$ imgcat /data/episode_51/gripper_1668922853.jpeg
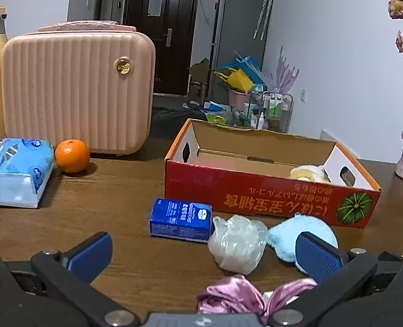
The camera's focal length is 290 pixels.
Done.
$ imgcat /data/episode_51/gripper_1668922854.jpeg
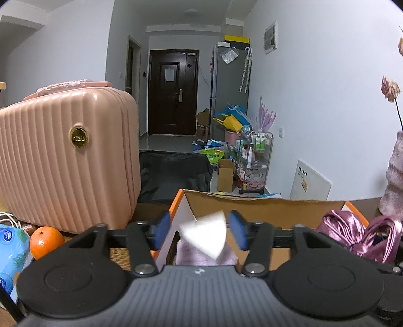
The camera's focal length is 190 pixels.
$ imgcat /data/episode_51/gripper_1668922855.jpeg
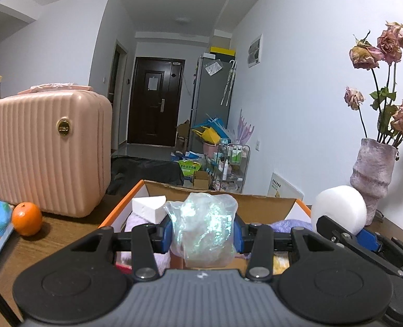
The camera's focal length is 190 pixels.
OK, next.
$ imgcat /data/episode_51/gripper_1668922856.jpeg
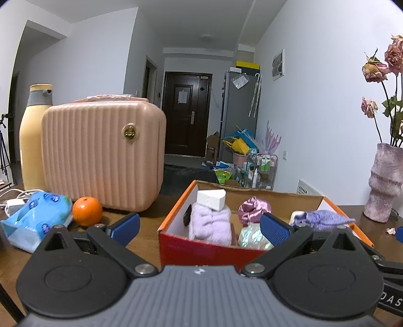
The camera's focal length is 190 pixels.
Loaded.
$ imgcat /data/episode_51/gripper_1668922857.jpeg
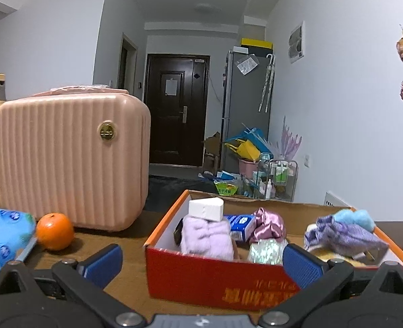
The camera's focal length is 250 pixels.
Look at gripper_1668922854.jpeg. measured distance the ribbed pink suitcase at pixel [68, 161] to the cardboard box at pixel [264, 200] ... 11.8 inches
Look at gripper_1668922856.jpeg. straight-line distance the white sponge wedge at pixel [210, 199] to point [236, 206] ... 6.9 inches
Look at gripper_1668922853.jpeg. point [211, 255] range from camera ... 12.6 inches
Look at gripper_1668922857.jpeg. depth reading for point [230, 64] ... 108.9 inches
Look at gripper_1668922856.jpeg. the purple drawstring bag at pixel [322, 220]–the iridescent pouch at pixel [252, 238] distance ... 4.3 inches
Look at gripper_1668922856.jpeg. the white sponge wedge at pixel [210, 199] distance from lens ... 10.6 inches
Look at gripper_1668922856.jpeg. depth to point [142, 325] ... 1.3 inches
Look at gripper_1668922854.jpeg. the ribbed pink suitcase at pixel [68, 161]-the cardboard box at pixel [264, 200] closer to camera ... The ribbed pink suitcase
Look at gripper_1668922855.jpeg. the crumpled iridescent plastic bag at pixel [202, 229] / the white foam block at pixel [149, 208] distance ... 4.2 inches
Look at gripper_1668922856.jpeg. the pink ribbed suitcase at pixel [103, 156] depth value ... 13.1 inches
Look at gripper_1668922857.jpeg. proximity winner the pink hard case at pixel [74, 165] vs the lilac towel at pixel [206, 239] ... The lilac towel
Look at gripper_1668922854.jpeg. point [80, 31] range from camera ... 64.9 inches
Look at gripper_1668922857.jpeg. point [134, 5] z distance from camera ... 123.6 inches
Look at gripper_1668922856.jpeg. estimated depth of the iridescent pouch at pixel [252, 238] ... 10.3 inches
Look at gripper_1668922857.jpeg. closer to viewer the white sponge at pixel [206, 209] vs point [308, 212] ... The white sponge at pixel [206, 209]
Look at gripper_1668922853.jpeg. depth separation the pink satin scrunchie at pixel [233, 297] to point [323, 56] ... 53.7 inches
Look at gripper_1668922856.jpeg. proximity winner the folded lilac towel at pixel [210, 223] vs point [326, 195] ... The folded lilac towel at pixel [210, 223]
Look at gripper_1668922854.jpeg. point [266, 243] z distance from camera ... 3.0 inches
